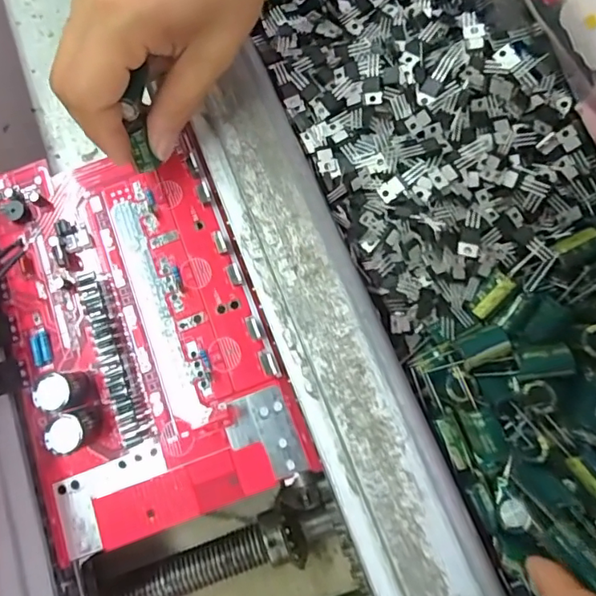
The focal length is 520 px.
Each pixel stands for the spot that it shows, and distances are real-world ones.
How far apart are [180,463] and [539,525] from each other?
0.16 metres

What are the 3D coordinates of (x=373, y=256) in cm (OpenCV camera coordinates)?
(3.9, -2.7, 30.4)

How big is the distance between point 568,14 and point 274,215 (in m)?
0.15

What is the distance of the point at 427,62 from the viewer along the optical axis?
29.3 cm

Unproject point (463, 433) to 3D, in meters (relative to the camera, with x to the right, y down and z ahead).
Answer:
(0.075, 0.060, 0.289)

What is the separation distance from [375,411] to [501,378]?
8.2 cm

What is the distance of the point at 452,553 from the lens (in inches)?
10.19

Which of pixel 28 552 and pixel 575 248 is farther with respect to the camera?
pixel 575 248

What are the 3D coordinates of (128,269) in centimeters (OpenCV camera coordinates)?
(-9.2, -1.7, 27.2)

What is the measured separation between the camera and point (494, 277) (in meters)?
0.30

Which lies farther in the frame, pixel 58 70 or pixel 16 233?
pixel 16 233

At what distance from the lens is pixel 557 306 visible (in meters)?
0.30

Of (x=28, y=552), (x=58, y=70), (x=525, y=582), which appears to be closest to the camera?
(x=58, y=70)

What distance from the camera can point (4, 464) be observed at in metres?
0.26

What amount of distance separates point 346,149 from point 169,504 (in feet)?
0.67

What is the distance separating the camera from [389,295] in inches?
12.10

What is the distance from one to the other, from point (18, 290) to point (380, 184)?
207 mm

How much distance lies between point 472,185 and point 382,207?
0.163 feet

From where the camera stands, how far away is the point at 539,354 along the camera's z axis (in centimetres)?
29.8

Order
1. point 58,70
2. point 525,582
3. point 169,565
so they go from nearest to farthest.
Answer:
point 58,70, point 525,582, point 169,565

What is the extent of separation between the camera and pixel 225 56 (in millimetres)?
214

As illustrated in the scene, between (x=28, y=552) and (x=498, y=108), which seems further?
(x=498, y=108)

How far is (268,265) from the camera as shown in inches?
10.63
